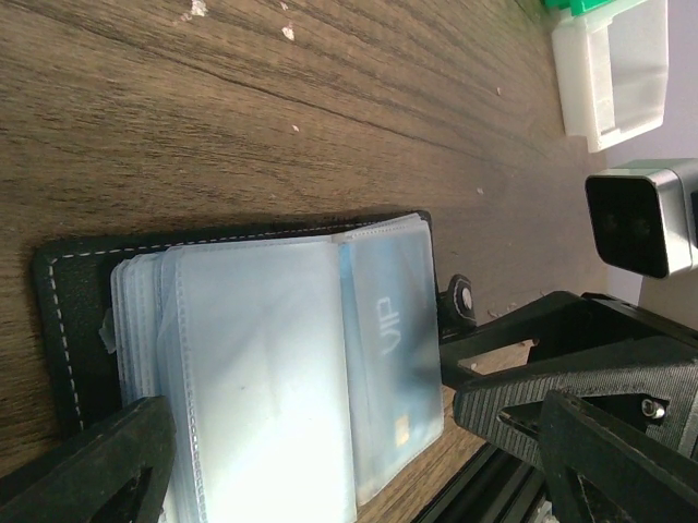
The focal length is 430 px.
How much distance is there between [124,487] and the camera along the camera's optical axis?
80 millimetres

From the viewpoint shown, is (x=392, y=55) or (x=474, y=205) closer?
(x=392, y=55)

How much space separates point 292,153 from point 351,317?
0.058m

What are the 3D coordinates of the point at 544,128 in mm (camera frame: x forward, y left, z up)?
(371, -167, 120)

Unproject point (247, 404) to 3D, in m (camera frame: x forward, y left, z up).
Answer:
(0.110, 0.027, -0.036)

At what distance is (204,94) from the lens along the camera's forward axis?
4.46 inches

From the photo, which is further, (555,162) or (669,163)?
(555,162)

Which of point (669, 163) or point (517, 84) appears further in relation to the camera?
point (517, 84)

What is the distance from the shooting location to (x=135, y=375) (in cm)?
9.2

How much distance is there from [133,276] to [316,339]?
56 mm

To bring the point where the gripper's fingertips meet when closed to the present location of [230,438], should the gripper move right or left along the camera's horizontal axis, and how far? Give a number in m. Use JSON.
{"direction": "left", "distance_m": 0.031}

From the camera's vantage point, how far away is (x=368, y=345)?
0.498ft

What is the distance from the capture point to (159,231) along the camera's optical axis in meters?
0.104

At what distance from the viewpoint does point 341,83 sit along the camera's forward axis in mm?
157

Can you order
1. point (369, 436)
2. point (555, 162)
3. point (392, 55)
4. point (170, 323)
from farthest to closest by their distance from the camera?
point (555, 162) → point (392, 55) → point (369, 436) → point (170, 323)

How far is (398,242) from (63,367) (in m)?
0.112

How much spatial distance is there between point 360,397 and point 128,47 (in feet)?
0.400

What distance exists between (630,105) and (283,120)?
1.424 feet

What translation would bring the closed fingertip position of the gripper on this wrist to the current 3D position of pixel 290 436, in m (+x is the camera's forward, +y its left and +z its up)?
(0.026, 0.018, -0.014)

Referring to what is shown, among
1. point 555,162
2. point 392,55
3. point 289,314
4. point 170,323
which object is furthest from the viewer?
point 555,162

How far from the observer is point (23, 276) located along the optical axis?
0.083m

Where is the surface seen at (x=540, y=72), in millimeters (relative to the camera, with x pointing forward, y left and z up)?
(358, -158, 163)

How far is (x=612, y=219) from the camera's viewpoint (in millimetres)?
177

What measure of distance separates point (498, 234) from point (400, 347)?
15.0cm

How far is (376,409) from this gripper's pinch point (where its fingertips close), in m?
0.064

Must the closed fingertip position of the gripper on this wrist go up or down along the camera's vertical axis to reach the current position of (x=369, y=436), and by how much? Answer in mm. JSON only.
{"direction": "down", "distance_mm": 27}

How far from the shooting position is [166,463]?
0.092 meters
